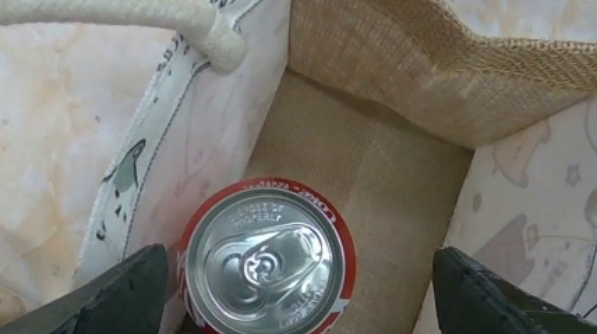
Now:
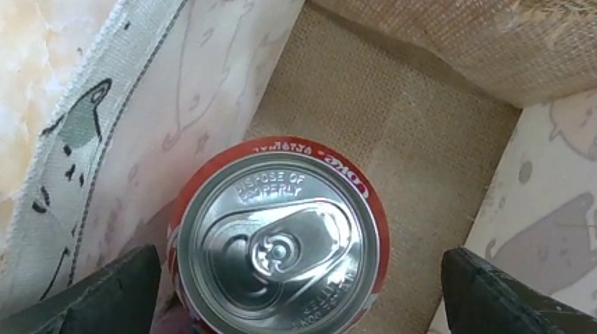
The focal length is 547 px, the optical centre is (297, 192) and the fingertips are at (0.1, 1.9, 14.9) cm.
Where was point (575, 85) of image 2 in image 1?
[506, 128]
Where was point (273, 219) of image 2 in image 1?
[260, 240]
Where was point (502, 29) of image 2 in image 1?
[432, 86]
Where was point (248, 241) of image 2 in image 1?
[241, 258]
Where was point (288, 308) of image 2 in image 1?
[274, 311]
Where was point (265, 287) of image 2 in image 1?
[256, 294]
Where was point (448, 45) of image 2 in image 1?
[399, 100]
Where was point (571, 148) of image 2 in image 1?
[508, 179]
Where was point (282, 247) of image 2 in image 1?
[268, 261]
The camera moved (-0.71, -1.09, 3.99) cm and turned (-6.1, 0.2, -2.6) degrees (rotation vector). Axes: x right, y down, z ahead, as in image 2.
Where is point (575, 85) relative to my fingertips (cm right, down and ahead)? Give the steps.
In image 1: (506, 128)
Lens distortion: small
With the camera's turn undone = (506, 128) rotated by (6.1, -0.2, 2.6) degrees = (512, 78)
Parallax in x = 512 − 575 = -63 px
Pixels from centre = 512 − 297 = 215 px
Depth = (focal length × move right − pixels from centre × move ahead) / parallax = (547 × (-0.71) − 215 × 3.99) / (-63) = (-388.37 − 857.85) / (-63) = -1246.22 / (-63) = 19.8 cm
Right of the camera = (x − centre x) × depth / focal length = (575 − 297) × 19.8 / 547 = 10.1 cm
Down from the camera = (y − centre y) × depth / focal length = (85 − 192) × 19.8 / 547 = -3.9 cm
Offset = (right, down, depth) − fingertips = (10.1, -3.9, 19.8) − (0.1, 1.9, 14.9) = (10.0, -5.8, 4.9) cm
Between the fingers? no
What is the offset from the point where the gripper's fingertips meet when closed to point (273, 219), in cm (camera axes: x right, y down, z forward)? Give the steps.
In image 1: (260, 240)
Lens distortion: small
With the camera's turn undone = (260, 240) rotated by (6.1, -0.2, 2.6) degrees = (257, 180)
Parallax in y = 180 − 219 = -39 px
Pixels from centre = 180 − 192 = -12 px
Depth = (focal length × move down − pixels from centre × move ahead) / parallax = (547 × (-1.09) − (-12) × 3.99) / (-39) = (-596.23 − (-47.88)) / (-39) = -548.35 / (-39) = 14.1 cm
Right of the camera = (x − centre x) × depth / focal length = (273 − 297) × 14.1 / 547 = -0.6 cm
Down from the camera = (y − centre y) × depth / focal length = (219 − 192) × 14.1 / 547 = 0.7 cm
Offset = (right, down, depth) − fingertips = (-0.6, 0.7, 14.1) − (0.1, 1.9, 14.9) = (-0.7, -1.2, -0.8) cm
Between the fingers? maybe
